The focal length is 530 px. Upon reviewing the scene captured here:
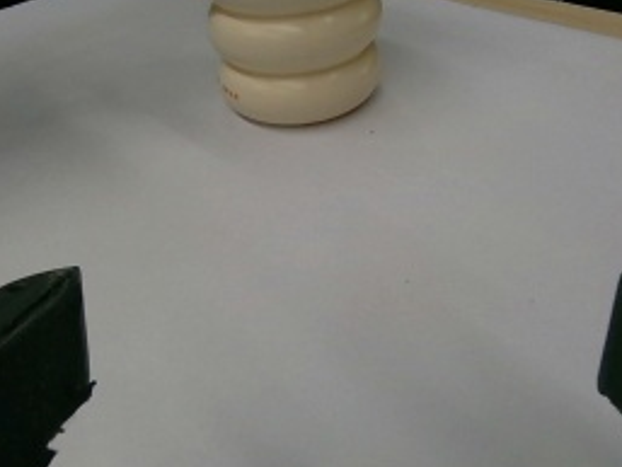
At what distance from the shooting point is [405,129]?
0.306m

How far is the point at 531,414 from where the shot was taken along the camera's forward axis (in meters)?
0.174

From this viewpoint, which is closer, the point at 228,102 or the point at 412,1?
the point at 228,102

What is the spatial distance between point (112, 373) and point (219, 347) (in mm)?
42

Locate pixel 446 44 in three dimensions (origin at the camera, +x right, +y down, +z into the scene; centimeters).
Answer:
(9.6, -13.4, 38.1)

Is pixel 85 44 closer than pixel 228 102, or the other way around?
pixel 228 102

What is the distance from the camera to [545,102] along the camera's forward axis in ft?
1.030

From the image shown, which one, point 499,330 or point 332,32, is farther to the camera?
point 332,32

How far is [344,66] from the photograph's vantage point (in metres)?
0.299

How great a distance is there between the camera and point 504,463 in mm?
163

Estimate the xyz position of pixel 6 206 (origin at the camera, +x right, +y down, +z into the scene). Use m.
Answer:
(-0.170, -0.015, 0.286)

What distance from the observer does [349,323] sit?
20.8 centimetres

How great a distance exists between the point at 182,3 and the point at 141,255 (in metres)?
0.344

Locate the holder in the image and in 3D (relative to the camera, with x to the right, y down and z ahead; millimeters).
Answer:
[296,47], at (-8, -99, 281)

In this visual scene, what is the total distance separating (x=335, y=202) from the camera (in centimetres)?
26.3

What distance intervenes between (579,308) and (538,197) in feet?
0.221

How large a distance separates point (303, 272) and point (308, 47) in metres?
0.127

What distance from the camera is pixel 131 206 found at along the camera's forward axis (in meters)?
0.275
